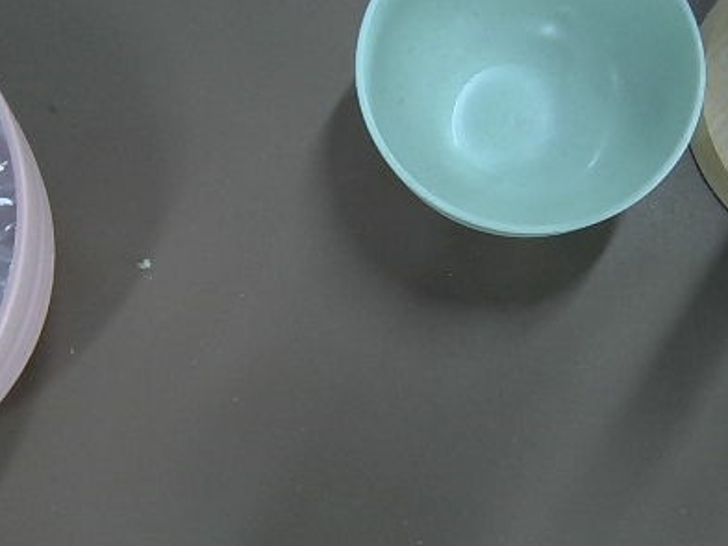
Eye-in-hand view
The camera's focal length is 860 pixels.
the point at column 89, row 287 depth value:
38.4 cm
the point at column 410, row 113 depth value:
36.8 cm
the point at column 226, row 443 depth value:
36.5 cm
the point at column 673, row 337 depth value:
36.2 cm
the point at column 223, row 521 depth value:
35.7 cm
the point at column 508, row 224 depth value:
32.2 cm
the point at column 702, row 408 depth value:
35.5 cm
line length the point at column 410, row 113 to the point at column 508, row 224:
7.6 cm
